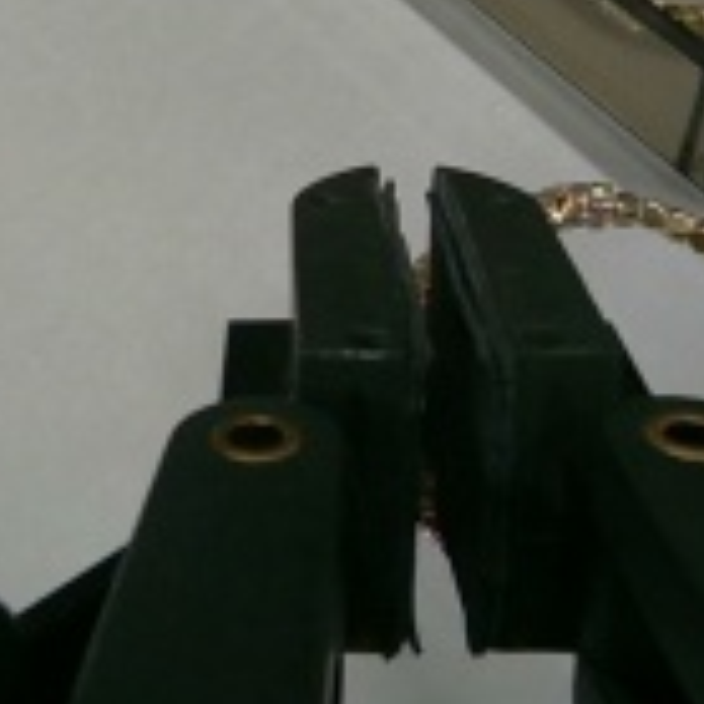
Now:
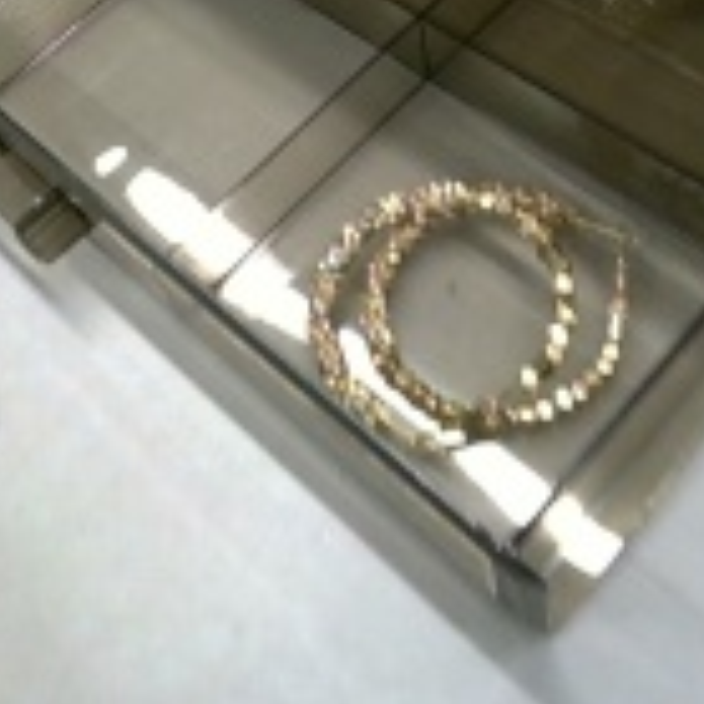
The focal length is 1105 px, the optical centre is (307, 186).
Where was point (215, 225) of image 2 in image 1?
out of view
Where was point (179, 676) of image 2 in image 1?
hidden
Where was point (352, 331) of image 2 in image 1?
out of view
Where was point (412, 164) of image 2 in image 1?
out of view
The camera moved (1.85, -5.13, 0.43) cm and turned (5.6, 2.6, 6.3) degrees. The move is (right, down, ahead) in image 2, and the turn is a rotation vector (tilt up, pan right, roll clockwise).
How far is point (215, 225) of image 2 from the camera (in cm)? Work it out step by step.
In image 1: out of view, so can't triangulate
Estimated depth ~ 20.4 cm
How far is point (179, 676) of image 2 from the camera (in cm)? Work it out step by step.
In image 1: hidden, so can't triangulate
Estimated depth ~ 16.0 cm
